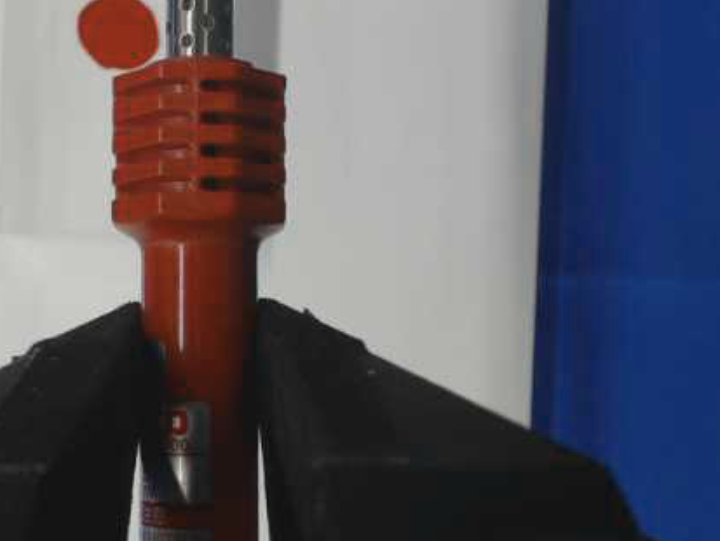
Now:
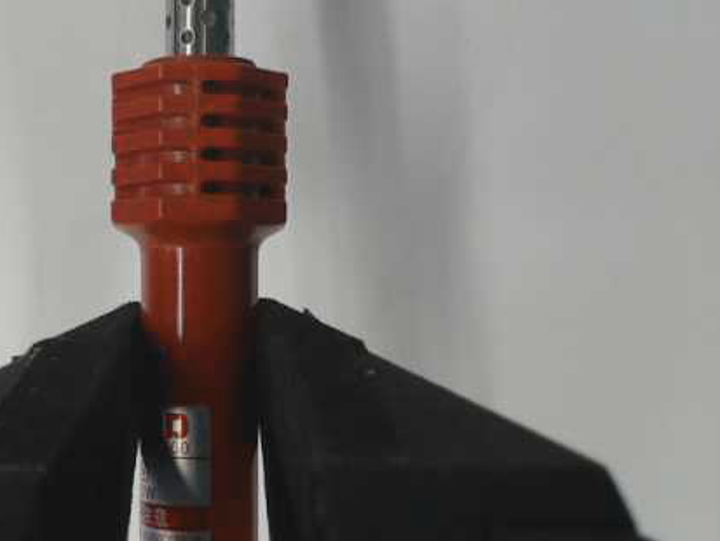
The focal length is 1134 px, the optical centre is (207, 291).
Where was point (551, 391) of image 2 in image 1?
out of view
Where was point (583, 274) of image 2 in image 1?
hidden
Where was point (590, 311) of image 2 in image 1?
out of view
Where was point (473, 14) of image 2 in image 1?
hidden
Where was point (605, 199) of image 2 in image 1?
hidden
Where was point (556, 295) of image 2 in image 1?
out of view
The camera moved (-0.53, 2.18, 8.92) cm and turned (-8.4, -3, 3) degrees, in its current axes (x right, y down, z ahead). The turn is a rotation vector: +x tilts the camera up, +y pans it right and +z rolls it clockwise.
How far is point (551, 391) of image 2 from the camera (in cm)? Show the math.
In image 1: out of view, so can't triangulate
Estimated depth: about 22.0 cm
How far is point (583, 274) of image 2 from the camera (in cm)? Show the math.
In image 1: hidden, so can't triangulate
Estimated depth: about 21.6 cm
